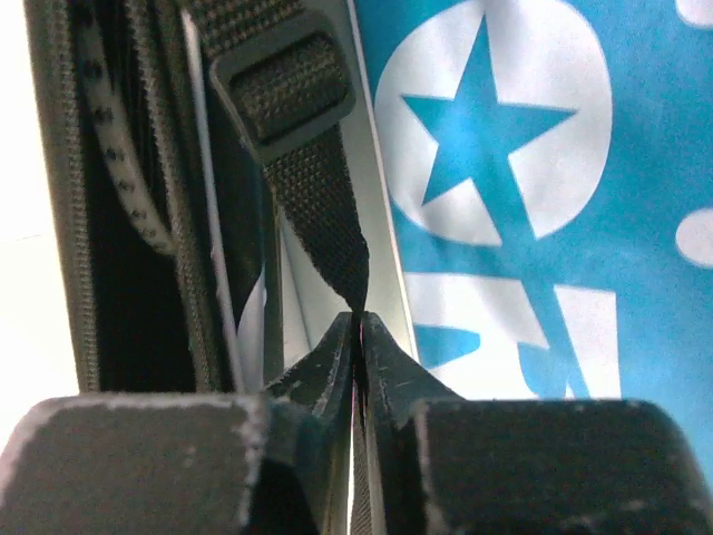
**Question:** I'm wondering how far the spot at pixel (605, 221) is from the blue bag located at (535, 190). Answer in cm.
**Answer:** 2.6

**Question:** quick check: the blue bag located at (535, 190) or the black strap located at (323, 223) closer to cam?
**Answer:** black strap

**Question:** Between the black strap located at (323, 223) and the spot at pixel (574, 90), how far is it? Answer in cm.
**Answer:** 9.3

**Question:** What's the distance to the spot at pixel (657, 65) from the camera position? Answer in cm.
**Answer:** 11.7

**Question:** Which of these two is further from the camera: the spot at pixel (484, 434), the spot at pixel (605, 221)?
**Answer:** spot at pixel (605, 221)

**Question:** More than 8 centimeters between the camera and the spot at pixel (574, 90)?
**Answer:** Yes

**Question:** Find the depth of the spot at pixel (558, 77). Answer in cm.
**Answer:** 13.9

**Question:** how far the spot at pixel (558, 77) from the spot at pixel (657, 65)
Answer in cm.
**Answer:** 2.8

